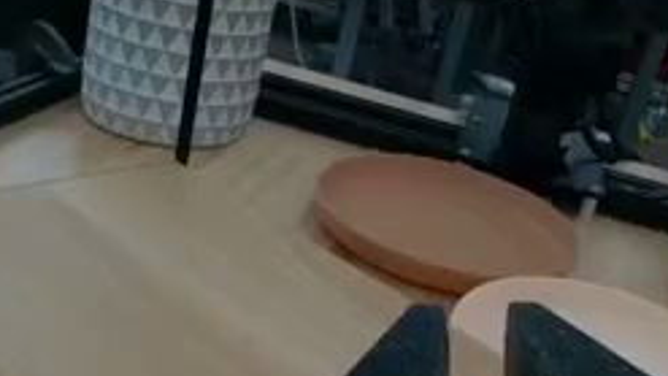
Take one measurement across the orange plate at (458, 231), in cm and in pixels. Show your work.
Actual size ~ 18.5 cm
Opposite edges: (318, 194), (575, 259)
Size in pixels = sqrt((575 - 318)**2 + (259 - 194)**2) = 265 px
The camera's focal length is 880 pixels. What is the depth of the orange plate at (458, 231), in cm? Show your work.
Depth = focal length * actual size / size in pixels = 880 * 18.5 / 265 = 61.4 cm
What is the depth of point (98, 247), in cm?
39.1
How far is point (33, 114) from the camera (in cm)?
63.4
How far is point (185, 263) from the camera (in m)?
0.398
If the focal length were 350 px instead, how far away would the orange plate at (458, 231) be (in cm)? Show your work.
Depth = focal length * actual size / size in pixels = 350 * 18.5 / 265 = 24.4 cm
